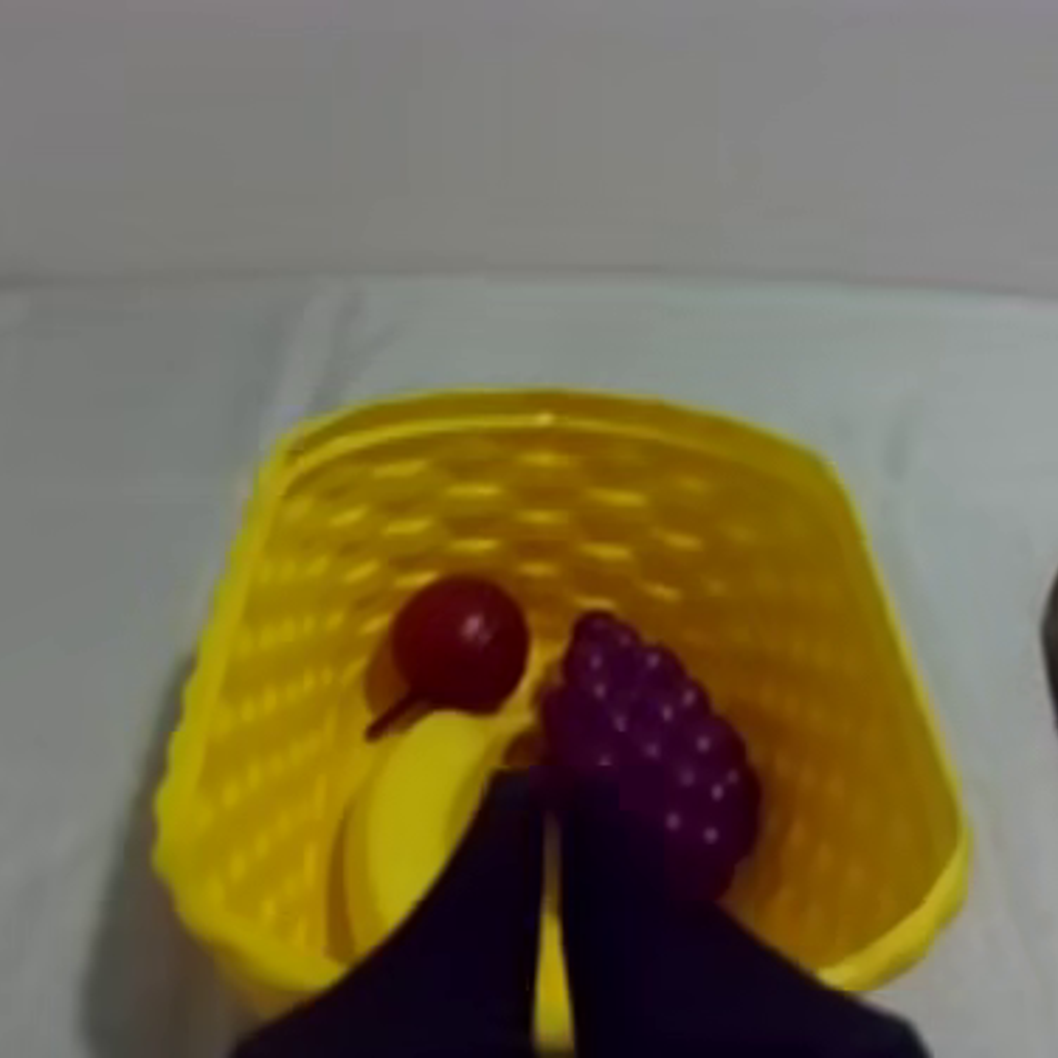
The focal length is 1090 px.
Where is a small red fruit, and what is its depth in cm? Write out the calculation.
Location: (460, 645)
Opposite edges: (427, 587), (454, 711)
Span in the image = sqrt((454 - 427)**2 + (711 - 587)**2) = 127 px
Actual span ~ 4.4 cm
Depth = focal length * actual span / span in the image = 1090 * 4.4 / 127 = 37.8 cm
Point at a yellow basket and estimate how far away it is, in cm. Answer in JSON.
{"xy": [541, 417], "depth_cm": 37.4}
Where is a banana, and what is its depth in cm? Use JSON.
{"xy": [412, 820], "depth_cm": 32.8}
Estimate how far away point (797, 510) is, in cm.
35.1
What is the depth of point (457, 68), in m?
0.628
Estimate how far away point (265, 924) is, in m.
0.276
